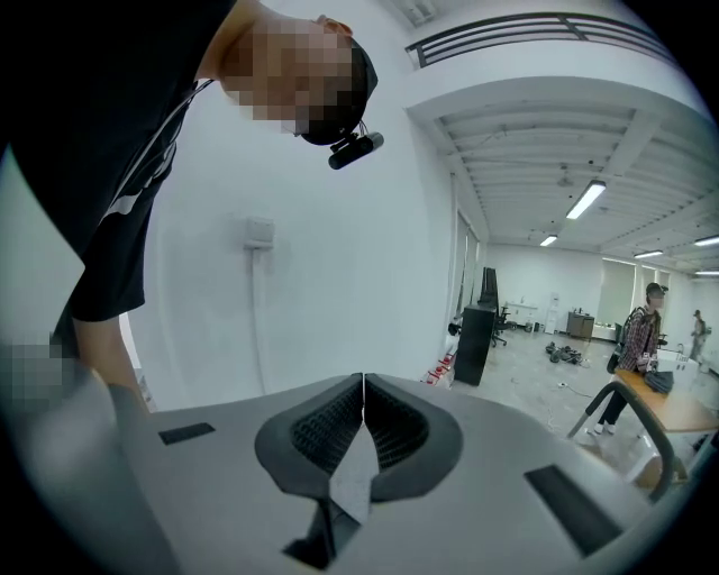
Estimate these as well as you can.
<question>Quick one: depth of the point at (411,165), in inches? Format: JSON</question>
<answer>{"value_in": 38.2}</answer>
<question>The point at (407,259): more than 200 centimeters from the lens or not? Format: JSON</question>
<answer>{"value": false}</answer>
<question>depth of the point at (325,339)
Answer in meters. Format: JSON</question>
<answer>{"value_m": 0.656}</answer>
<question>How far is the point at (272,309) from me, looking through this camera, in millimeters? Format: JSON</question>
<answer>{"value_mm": 492}</answer>
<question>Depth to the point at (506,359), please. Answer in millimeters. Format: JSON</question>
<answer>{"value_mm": 2423}</answer>
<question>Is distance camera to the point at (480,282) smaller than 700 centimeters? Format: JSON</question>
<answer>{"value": true}</answer>
